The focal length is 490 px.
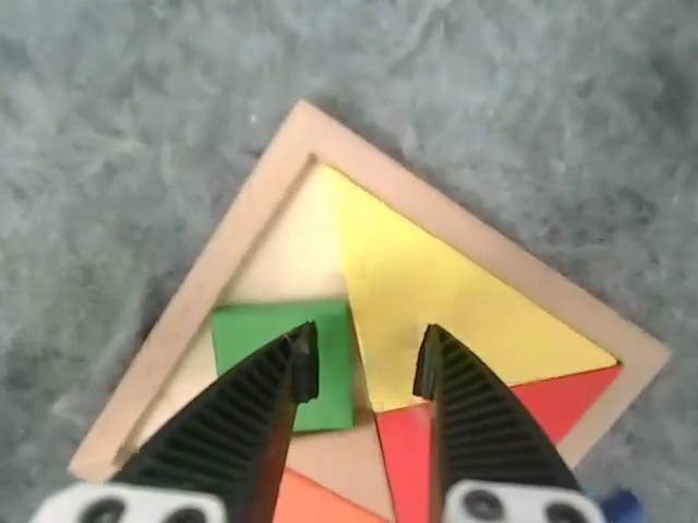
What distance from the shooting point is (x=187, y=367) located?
0.14 meters

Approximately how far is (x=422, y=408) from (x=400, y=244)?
1.80 inches

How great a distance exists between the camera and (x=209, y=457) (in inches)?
3.21

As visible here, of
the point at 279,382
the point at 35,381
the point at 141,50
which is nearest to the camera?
the point at 279,382

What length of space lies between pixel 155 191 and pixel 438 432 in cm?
9.2

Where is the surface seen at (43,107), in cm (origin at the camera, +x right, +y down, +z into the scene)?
(-7.6, -3.7, 12.5)

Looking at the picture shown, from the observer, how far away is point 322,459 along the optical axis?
14.0 cm

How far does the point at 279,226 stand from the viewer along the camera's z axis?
0.13 meters

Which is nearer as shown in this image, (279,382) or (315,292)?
(279,382)

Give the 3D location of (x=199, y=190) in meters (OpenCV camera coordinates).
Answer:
(-0.038, -0.017, 0.130)

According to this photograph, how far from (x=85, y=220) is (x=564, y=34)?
0.13 metres

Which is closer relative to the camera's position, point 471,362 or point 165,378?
point 471,362

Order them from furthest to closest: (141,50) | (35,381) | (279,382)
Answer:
(35,381) > (141,50) > (279,382)

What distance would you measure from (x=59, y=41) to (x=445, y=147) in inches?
3.91

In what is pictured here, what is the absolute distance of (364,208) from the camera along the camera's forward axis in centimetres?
12.5

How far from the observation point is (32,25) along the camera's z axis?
4.75 inches

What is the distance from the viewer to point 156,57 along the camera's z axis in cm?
12.3

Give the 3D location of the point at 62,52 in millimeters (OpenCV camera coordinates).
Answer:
(-69, -50, 122)

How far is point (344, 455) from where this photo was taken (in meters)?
0.14

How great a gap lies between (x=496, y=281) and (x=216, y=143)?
0.265 feet

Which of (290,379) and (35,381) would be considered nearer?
(290,379)

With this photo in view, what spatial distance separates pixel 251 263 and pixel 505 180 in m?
0.07

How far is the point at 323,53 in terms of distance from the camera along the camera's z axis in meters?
0.12
